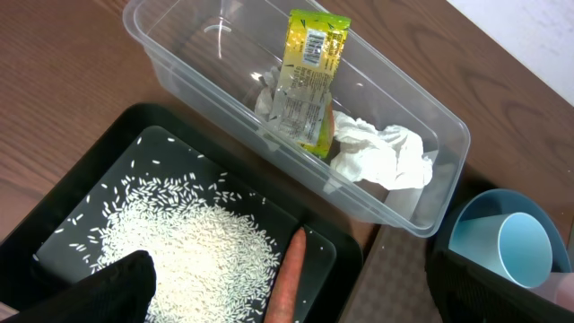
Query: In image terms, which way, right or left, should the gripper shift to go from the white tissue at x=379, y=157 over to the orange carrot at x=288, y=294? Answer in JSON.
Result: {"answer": "left"}
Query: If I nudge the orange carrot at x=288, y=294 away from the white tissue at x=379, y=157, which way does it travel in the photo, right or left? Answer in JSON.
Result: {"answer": "left"}
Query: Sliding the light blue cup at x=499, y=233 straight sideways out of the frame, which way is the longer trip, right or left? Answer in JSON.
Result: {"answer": "left"}
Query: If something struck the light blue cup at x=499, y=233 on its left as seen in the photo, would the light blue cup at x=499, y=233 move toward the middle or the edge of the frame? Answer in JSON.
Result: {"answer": "the edge"}
